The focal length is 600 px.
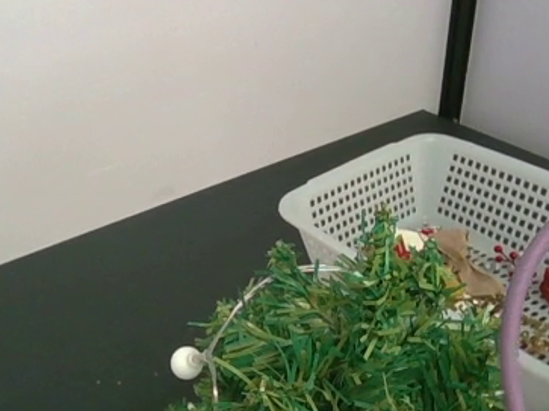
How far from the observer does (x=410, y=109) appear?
1.07 m

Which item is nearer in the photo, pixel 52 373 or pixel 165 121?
pixel 52 373

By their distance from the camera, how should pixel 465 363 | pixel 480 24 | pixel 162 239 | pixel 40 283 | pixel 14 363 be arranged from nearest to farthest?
pixel 465 363
pixel 14 363
pixel 40 283
pixel 162 239
pixel 480 24

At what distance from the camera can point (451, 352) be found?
0.25 metres

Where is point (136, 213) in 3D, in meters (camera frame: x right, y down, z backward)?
(-0.192, 0.012, -0.823)

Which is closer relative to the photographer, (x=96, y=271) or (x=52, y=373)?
(x=52, y=373)

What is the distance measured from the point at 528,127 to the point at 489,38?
15.9cm

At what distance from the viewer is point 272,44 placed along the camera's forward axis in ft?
2.76

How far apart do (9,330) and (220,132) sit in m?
0.39

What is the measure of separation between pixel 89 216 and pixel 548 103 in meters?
0.71

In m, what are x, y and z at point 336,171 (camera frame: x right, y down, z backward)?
(0.068, -0.037, -0.673)

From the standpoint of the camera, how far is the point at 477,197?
2.343 feet

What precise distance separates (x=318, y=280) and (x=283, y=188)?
593 mm

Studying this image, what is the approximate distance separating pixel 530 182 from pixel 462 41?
0.44m

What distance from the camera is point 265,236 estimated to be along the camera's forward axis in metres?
0.76

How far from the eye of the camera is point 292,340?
9.97 inches

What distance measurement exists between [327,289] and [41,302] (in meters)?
0.50

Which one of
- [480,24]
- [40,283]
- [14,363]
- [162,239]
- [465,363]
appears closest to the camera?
[465,363]

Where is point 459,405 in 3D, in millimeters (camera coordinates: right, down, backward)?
(79, 86, -253)

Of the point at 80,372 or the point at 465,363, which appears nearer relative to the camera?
the point at 465,363

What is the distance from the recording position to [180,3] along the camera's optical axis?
2.420ft

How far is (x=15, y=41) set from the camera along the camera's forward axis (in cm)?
64.4

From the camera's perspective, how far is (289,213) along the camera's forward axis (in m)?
0.61
